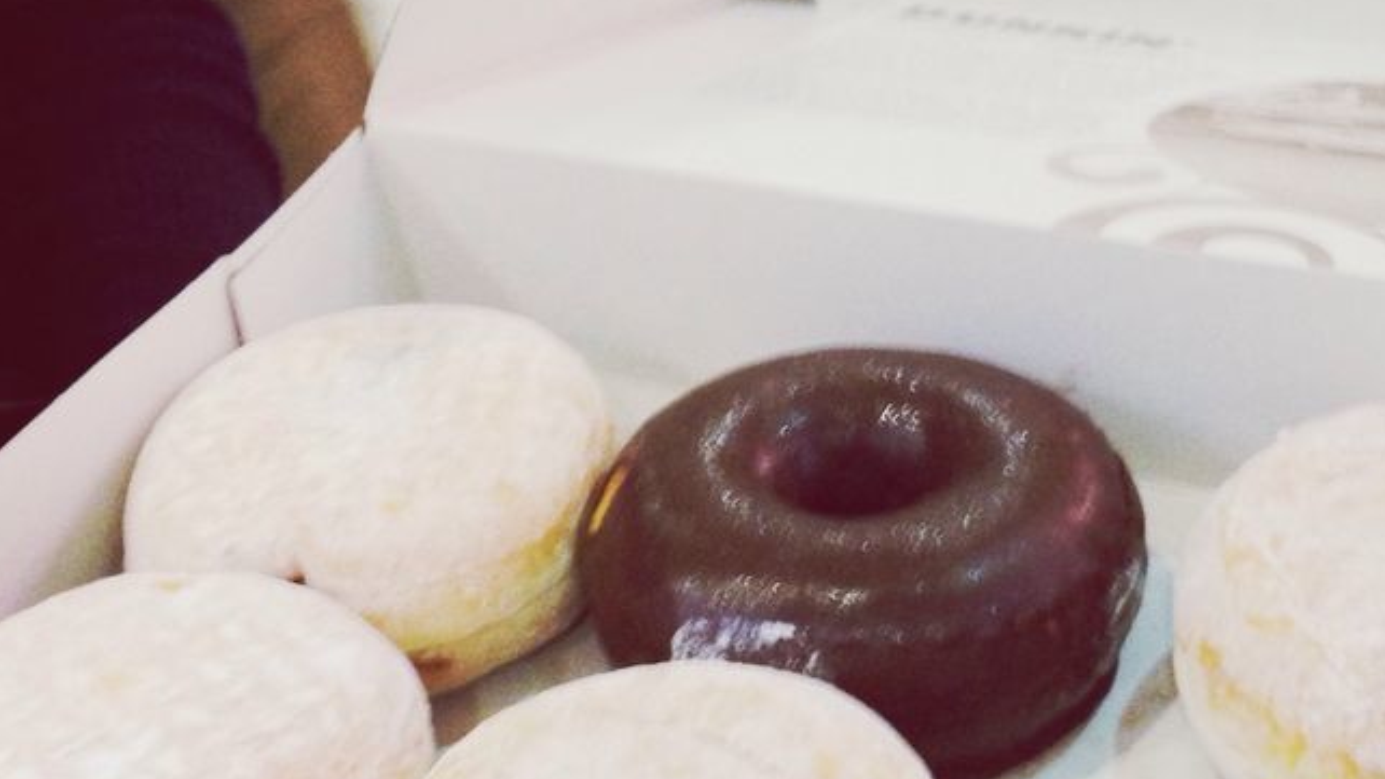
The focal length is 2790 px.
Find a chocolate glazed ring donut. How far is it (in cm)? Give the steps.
Location: (881, 542)
Edges: (600, 493), (1140, 592)
Apparent size = √((1140 − 600)² + (592 − 493)²) = 549 px
Physical size ≈ 9.2 cm
Depth = focal length × physical size ÷ apparent size = 2790 × 9.2 ÷ 549 = 46.8 cm
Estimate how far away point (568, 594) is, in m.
0.494
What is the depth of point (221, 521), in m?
0.460
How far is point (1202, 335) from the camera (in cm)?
49.4
